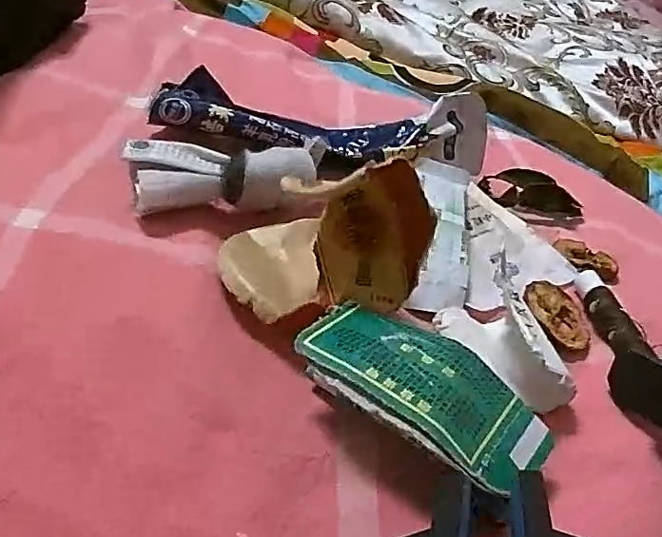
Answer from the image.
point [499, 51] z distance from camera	82.3 centimeters
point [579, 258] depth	23.4 centimeters
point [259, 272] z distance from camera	16.5 centimeters
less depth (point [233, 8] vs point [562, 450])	point [562, 450]
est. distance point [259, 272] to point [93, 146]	9.8 centimeters
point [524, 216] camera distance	26.2 centimeters
